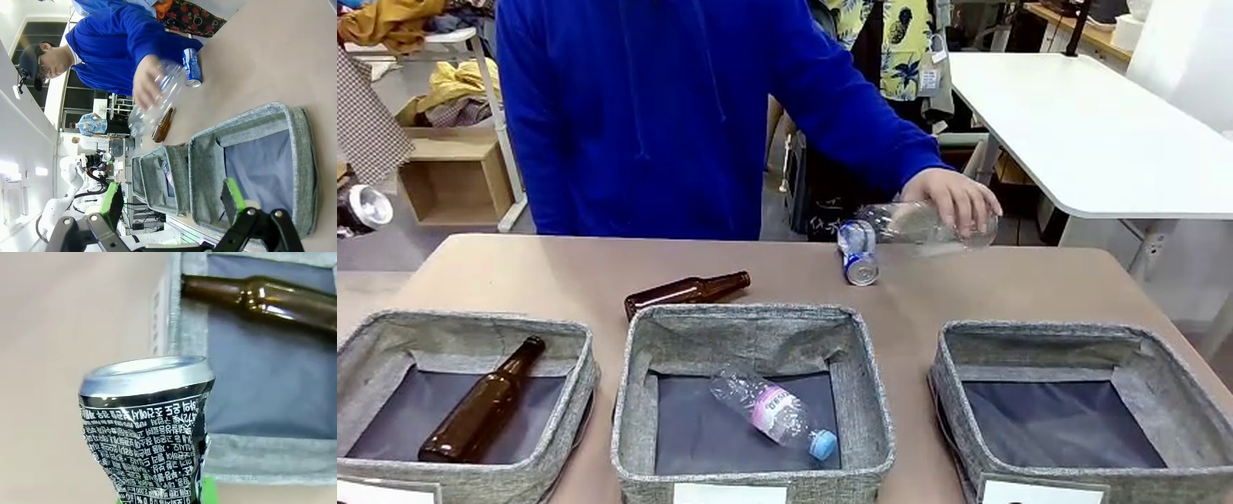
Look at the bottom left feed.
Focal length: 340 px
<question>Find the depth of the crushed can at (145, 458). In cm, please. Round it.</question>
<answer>11 cm</answer>
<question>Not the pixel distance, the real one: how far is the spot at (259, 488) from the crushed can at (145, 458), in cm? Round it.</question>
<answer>27 cm</answer>
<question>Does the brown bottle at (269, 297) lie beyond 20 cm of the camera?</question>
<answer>Yes</answer>
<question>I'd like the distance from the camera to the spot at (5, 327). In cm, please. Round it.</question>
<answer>39 cm</answer>
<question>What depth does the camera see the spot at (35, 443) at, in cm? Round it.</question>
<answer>37 cm</answer>
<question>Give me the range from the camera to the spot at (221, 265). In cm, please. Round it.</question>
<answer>37 cm</answer>
